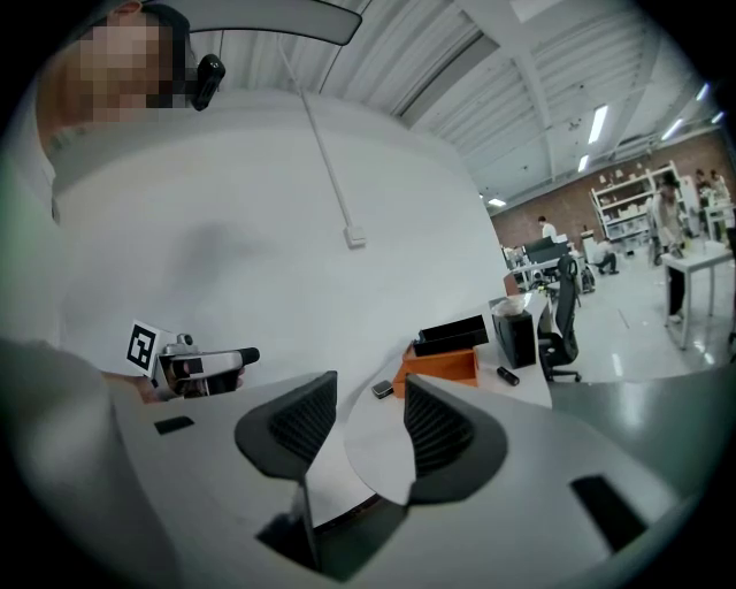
How do the box seen at column 443, row 367 and the spot at pixel column 505, row 371 compare, which is closer to the camera?
the spot at pixel column 505, row 371
How do the spot at pixel column 346, row 250 and the spot at pixel column 511, row 357 compare, which is closer to the camera?
the spot at pixel column 511, row 357
How do the spot at pixel column 477, row 160 and the spot at pixel column 213, row 342 compare, which is closer to the camera?
the spot at pixel column 213, row 342
